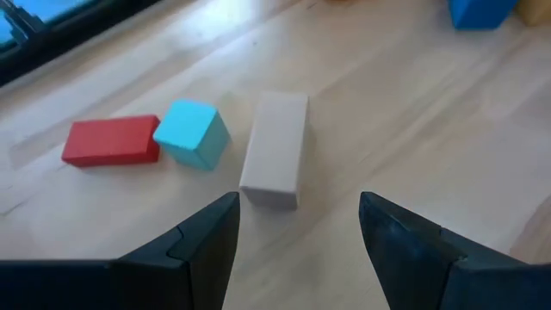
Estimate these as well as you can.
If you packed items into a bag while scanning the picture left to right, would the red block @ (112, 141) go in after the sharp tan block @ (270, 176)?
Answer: No.
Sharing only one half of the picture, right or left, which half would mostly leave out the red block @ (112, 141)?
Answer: Right.
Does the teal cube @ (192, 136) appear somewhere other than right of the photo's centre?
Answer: Yes.
